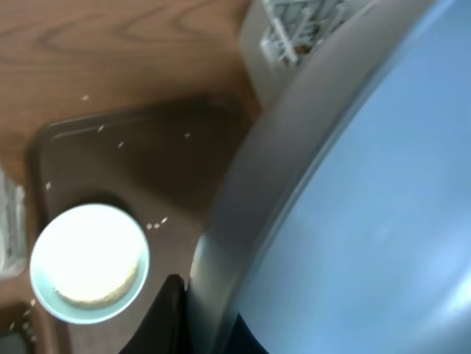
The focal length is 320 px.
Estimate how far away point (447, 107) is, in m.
0.115
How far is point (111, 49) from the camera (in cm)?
47.7
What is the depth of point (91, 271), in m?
0.360
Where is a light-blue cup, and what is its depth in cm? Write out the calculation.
Position in the image: (78, 315)
Endpoints: (31, 275), (148, 252)
Apparent size = √((148 - 31)² + (275 - 252)²) = 119 px
True size ≈ 12.0 cm
Depth = focal length · true size / apparent size = 320 · 12.0 / 119 = 32.3 cm
